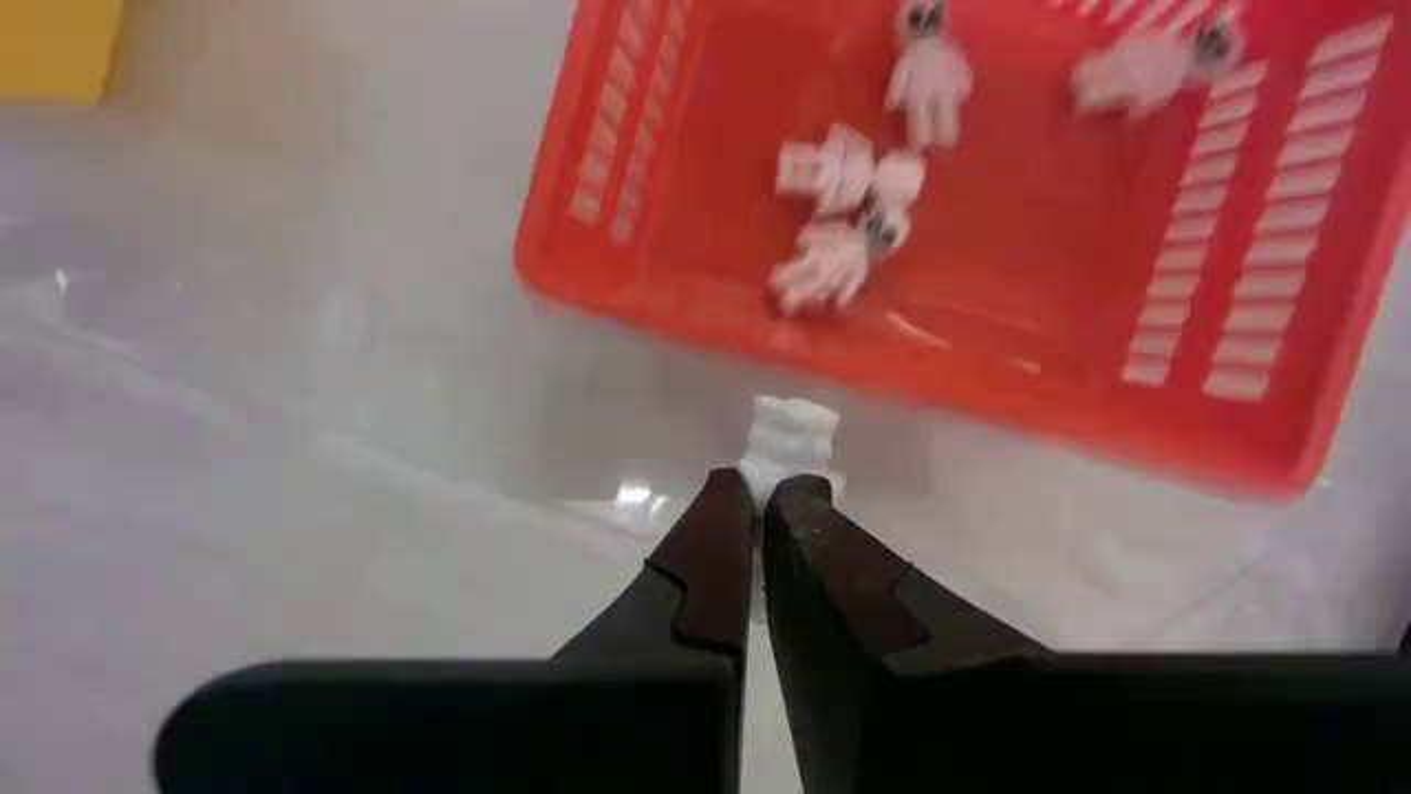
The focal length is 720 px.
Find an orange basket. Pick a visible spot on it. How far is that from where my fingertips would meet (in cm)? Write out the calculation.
Where the fingertips would meet: pixel (772, 514), depth ≈ 10.9 cm
Orange basket: pixel (1118, 301), depth ≈ 17.9 cm
Ahead = object depth - fingertip depth = 17.9 - 10.9 = 7.0 cm
Right of the fingertips ≈ 9.4 cm
Down from the fingertips ≈ -4.1 cm
Distance = √(ahead² + right² + down²) = √(7.0² + 9.4² + (-4.1)²) = 12.4 cm
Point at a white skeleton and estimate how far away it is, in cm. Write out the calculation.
Position in the image: (933, 78)
Opposite edges: (895, 70), (974, 81)
Size in pixels = √((974 - 895)² + (81 - 70)²) = 80 px
True size ≈ 1.9 cm
Distance from the camera = focal length · true size / size in pixels = 720 · 1.9 / 80 = 17.1 cm
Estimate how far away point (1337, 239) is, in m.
0.134
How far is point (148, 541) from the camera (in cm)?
19.3
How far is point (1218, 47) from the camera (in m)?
0.163
